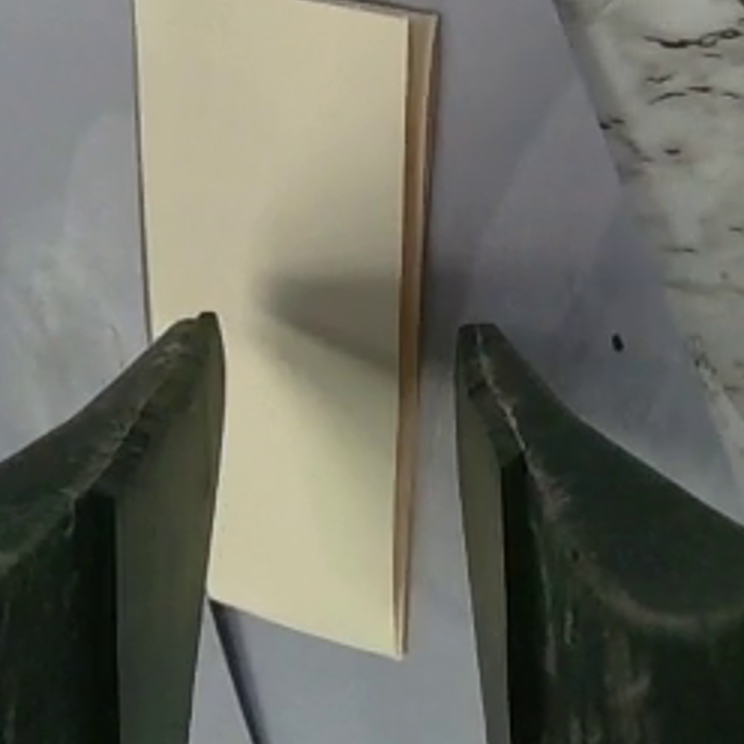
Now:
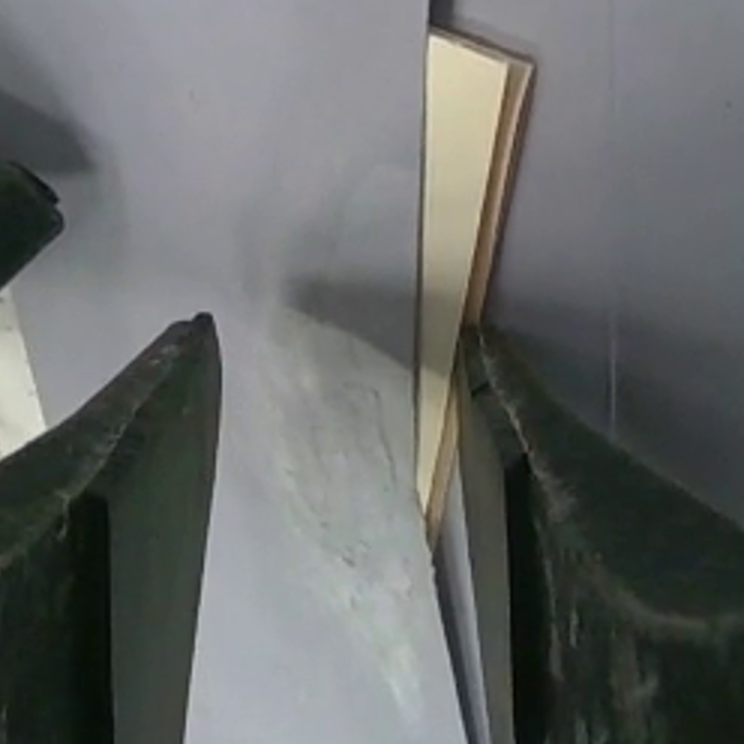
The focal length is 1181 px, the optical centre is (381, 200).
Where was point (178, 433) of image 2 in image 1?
on the gripper
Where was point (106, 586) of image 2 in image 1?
on the gripper
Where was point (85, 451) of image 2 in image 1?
on the gripper
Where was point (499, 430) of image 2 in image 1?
on the gripper
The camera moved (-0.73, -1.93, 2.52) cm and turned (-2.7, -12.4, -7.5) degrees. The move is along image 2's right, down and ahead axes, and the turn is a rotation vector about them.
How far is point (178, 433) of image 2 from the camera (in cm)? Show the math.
Same point in image 1: it moves with the camera, so can't triangulate
Estimated depth ≈ 12.1 cm
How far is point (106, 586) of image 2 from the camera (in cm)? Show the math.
Same point in image 1: it moves with the camera, so can't triangulate
Estimated depth ≈ 9.1 cm
